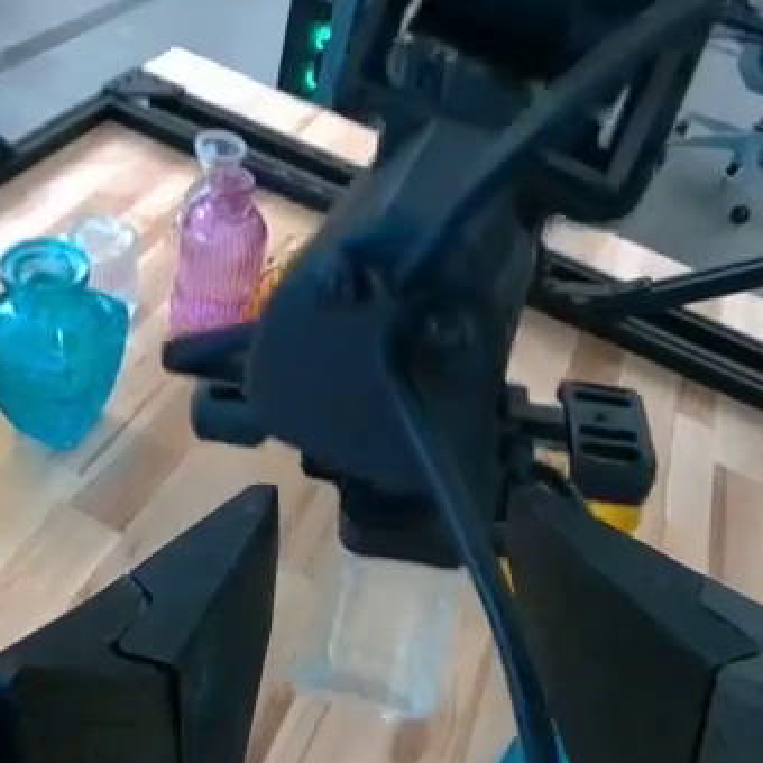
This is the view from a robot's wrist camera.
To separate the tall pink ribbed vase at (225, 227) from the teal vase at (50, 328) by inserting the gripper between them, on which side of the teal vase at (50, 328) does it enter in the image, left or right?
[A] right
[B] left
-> A
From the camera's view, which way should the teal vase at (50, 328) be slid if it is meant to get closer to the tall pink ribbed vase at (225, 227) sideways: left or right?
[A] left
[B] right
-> B
